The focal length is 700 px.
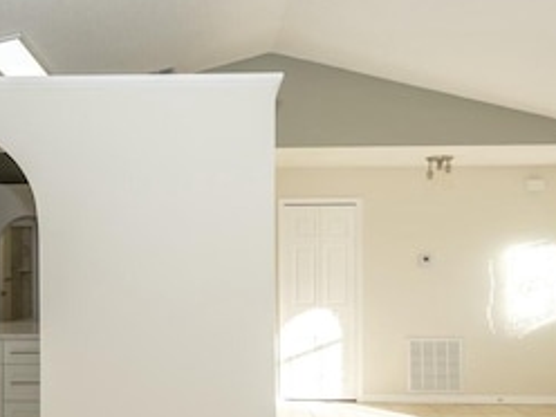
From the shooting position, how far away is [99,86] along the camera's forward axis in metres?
3.35

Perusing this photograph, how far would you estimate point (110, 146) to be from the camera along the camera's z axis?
11.0 ft

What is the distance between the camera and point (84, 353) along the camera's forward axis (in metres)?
3.23

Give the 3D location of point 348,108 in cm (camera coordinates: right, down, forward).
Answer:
(58, -85, 637)

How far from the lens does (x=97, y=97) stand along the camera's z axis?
3.35 meters

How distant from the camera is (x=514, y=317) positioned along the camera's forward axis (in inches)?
292

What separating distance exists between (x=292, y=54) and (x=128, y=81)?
10.5ft

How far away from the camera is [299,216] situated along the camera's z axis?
744 cm

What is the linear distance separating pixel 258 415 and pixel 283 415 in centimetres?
339

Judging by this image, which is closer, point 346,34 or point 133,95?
point 133,95

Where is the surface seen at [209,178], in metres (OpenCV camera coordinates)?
(-0.34, -0.14, 3.37)

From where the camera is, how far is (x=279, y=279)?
23.9 feet

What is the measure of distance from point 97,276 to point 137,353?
42 cm

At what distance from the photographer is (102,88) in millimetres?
3349

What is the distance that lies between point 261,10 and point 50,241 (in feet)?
8.54

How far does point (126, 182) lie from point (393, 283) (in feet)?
15.1

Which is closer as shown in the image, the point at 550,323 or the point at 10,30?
the point at 10,30

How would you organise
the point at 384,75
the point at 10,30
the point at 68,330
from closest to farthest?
1. the point at 68,330
2. the point at 10,30
3. the point at 384,75

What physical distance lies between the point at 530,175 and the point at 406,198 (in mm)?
1250

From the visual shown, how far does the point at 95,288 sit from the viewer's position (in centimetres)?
326

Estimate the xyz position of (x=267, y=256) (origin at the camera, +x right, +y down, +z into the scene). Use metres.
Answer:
(-0.06, 0.24, 3.35)

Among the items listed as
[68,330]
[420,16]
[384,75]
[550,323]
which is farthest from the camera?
[550,323]

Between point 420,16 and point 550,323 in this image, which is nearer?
point 420,16
